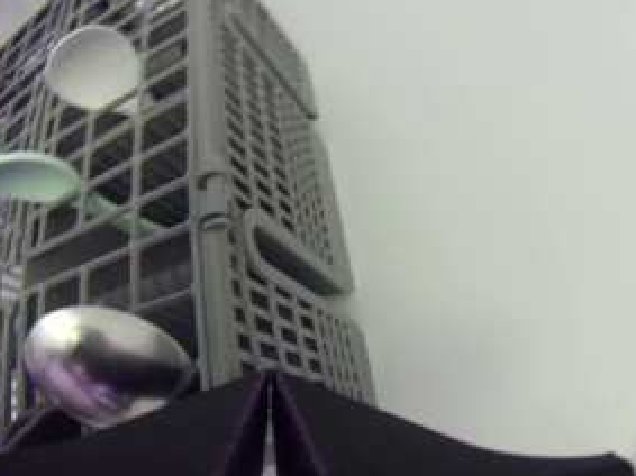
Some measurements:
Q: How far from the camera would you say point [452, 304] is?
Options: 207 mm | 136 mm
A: 207 mm
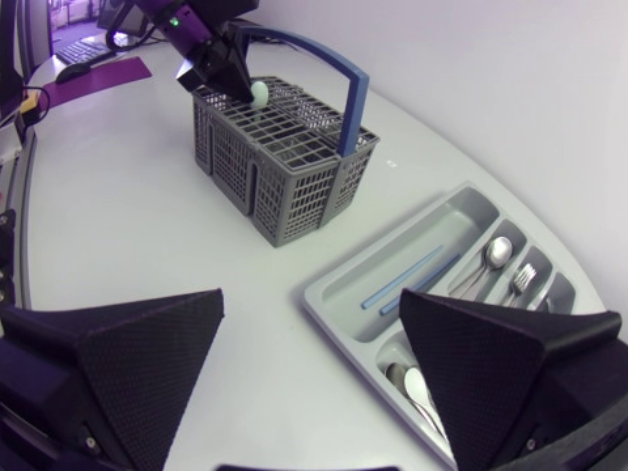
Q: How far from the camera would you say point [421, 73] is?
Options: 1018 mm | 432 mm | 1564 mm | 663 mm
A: 663 mm
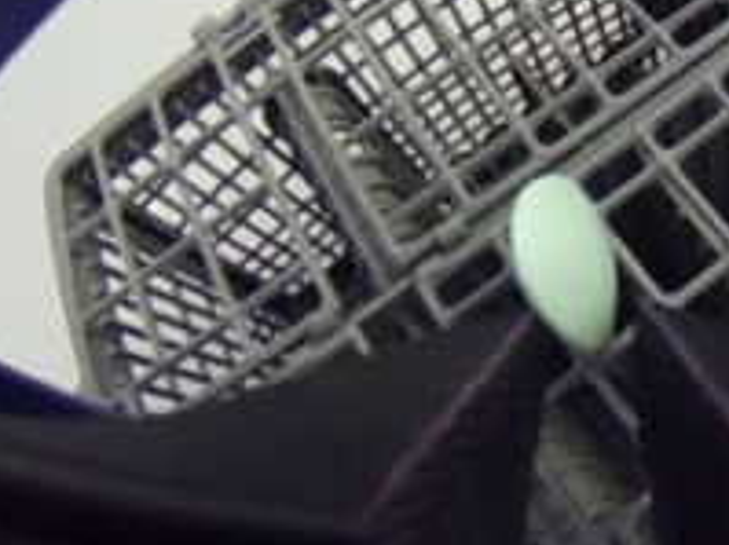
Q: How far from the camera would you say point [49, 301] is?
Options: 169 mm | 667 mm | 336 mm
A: 336 mm
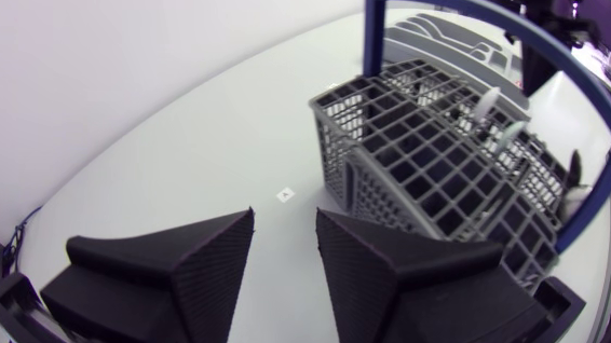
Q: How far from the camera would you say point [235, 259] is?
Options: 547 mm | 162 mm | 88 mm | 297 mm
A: 88 mm
